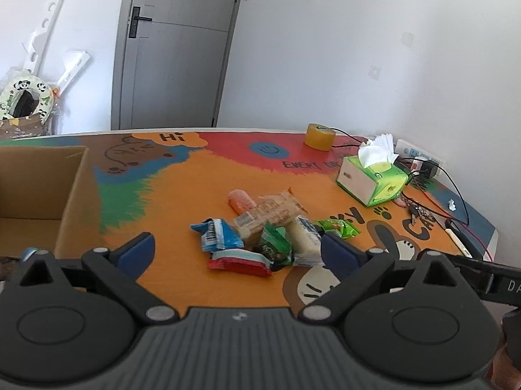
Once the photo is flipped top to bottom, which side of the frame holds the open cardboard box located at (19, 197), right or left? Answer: left
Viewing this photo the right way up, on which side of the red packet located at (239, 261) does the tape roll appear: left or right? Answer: right
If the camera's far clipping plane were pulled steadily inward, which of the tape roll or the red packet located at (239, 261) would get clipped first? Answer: the tape roll
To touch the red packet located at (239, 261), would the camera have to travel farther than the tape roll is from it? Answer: no
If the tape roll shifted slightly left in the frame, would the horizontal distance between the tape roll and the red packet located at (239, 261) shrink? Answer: yes
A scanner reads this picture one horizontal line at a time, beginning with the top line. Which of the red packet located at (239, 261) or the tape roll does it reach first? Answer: the tape roll
